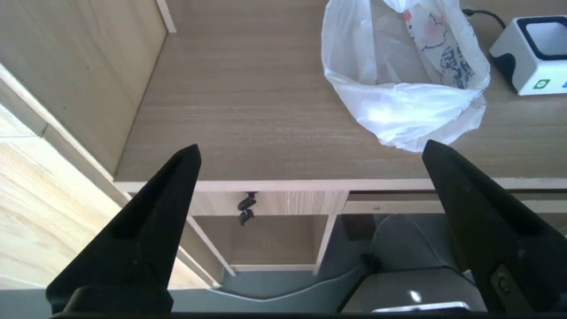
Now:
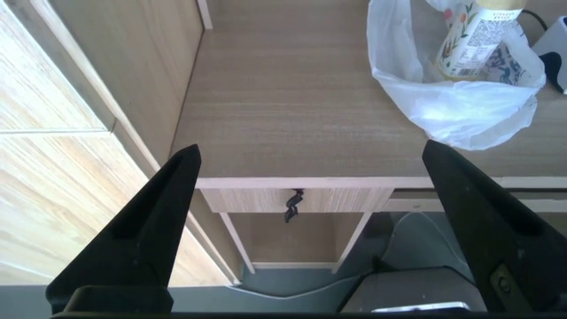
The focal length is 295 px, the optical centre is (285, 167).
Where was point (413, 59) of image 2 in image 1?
[369, 61]
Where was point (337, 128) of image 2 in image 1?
[289, 130]
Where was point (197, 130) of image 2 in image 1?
[150, 134]
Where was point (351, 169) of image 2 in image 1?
[299, 172]
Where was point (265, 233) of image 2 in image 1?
[244, 235]
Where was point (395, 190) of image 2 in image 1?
[350, 192]
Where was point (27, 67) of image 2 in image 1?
out of view
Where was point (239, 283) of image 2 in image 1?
[219, 285]
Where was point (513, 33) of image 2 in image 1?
[464, 33]
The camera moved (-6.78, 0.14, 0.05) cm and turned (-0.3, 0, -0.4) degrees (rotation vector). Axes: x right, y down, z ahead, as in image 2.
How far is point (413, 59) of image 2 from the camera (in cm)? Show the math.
In image 1: (369, 61)
Lens distortion: small
With the camera's turn undone = (369, 61) rotated by (0.3, 0, 0.4) degrees = (370, 60)
Parallax in x = 370 - 413 = -43 px
Pixels from centre = 370 - 285 = 85 px
Depth = (focal length * move right - pixels from centre * move ahead) / parallax = (295 * (-6.78) - 85 * 0.05) / (-43) = (-2000.1 - 4.25) / (-43) = -2004.35 / (-43) = 46.6 cm
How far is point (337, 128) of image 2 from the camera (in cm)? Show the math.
In image 1: (289, 130)
Lens distortion: small
With the camera's turn undone = (289, 130) rotated by (0.3, 0, 0.4) degrees = (289, 128)
Parallax in x = 289 - 337 = -48 px
Pixels from centre = 289 - 285 = 4 px
Depth = (focal length * move right - pixels from centre * move ahead) / parallax = (295 * (-6.78) - 4 * 0.05) / (-48) = (-2000.1 - 0.2) / (-48) = -2000.3 / (-48) = 41.7 cm
